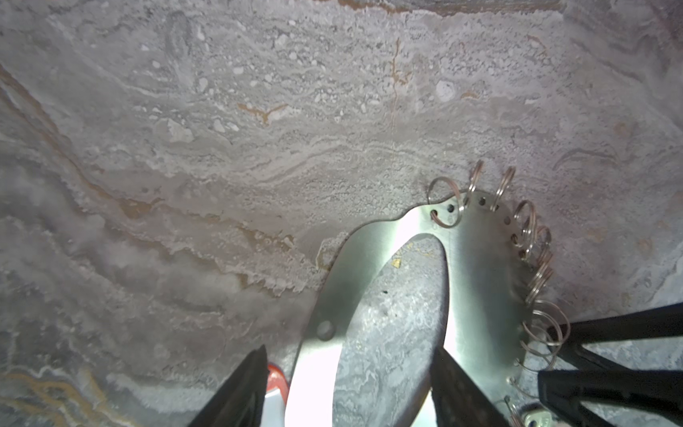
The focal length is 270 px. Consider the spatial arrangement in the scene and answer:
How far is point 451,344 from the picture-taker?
0.473 ft

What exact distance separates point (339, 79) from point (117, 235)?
0.369ft

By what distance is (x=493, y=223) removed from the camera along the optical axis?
14.5cm

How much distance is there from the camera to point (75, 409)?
11.2cm

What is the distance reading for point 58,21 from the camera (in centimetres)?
10.3

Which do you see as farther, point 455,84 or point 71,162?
point 455,84

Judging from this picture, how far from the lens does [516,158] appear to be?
0.478ft

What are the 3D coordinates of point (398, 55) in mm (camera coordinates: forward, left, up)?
(129, -28, 72)

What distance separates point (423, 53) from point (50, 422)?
219mm

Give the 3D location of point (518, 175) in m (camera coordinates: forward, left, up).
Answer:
(0.147, -0.099, 0.020)

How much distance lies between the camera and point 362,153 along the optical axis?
5.07 inches

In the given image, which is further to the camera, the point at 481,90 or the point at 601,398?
the point at 481,90

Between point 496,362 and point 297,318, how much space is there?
4.53 inches

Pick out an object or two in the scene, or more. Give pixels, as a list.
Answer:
- flat silver crescent-shaped metal keyring [478,285]

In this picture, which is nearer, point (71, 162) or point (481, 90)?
point (71, 162)

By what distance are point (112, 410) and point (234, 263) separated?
7.3cm

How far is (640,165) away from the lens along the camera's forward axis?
0.164 meters

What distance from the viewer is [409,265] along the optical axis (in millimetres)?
137
